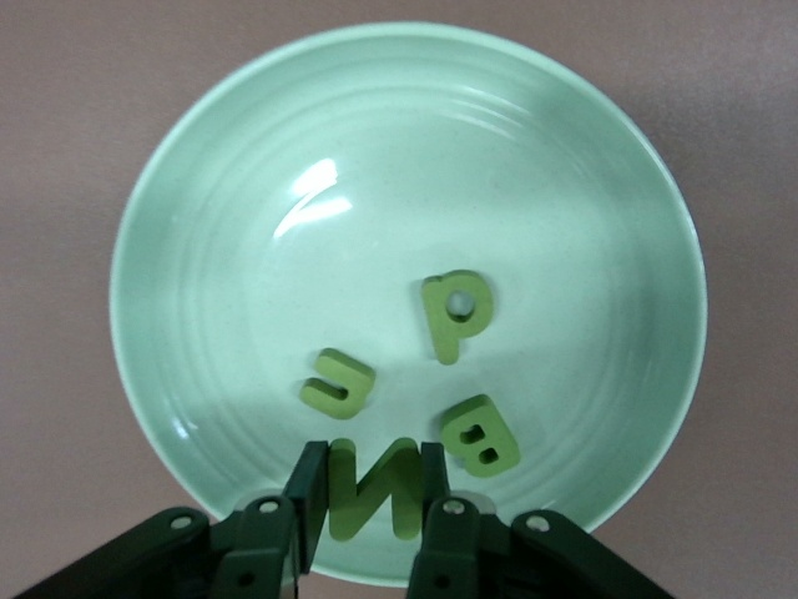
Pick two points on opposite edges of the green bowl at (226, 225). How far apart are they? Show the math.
True size ~ 19.0 cm
Edges: (112, 262), (705, 284)
Size in the image = sqrt((705 - 112)**2 + (284 - 262)**2) = 593 px
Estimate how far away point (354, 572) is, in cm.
19.2
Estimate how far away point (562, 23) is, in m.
0.158
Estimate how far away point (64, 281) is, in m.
0.192
